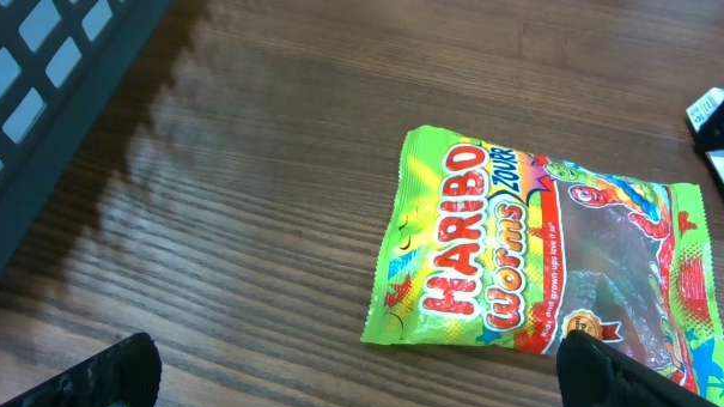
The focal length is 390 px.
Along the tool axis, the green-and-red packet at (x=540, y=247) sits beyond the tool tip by 0.089 metres.
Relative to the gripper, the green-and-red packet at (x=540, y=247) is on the right.
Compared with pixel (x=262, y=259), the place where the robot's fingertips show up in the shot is lower.
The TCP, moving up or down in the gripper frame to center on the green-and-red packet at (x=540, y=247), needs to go 0.022 metres down.
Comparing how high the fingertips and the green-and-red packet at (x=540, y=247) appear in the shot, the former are lower.
